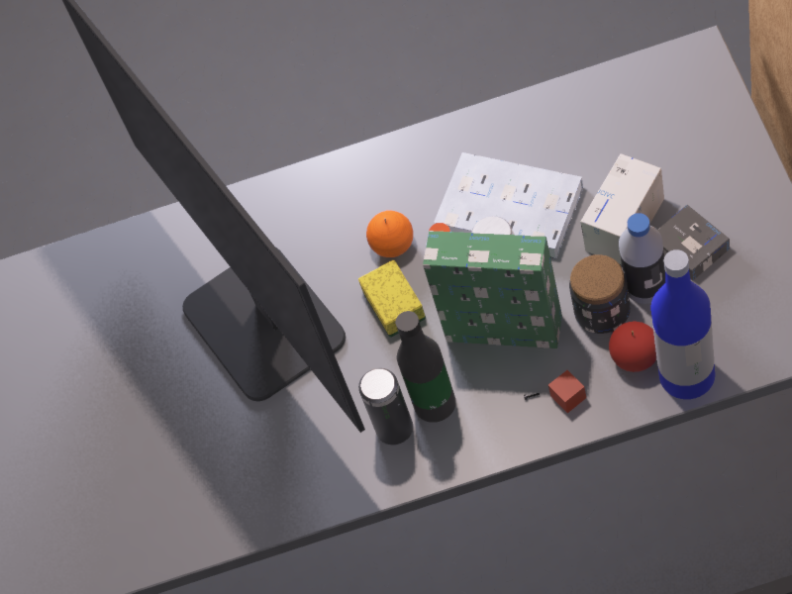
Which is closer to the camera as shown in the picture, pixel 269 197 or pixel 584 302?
pixel 584 302

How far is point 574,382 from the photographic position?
2.641m

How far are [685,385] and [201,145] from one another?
1.562 meters

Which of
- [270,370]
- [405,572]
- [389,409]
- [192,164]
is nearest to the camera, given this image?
[192,164]

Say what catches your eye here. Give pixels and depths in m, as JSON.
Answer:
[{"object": "block", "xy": [567, 391], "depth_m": 2.636}, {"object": "sponge", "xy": [390, 295], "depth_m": 2.758}]

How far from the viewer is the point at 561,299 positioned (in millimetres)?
2750

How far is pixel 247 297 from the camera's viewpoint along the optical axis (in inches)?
111.50

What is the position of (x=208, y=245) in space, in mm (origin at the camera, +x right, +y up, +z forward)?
(-281, 78, 2904)

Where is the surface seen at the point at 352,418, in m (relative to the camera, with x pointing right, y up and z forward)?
(-0.056, -0.158, 2.533)

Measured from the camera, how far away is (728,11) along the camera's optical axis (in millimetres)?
3830

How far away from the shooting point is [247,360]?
2777 mm

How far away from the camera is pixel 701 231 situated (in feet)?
8.971

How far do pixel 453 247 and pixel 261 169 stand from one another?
51.71 inches

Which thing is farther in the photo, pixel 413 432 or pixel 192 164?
pixel 413 432

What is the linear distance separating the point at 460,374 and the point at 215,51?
150.1cm

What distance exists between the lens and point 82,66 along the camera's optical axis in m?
4.047

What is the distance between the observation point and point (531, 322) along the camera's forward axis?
8.717ft

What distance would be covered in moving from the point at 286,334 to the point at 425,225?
1.133 ft
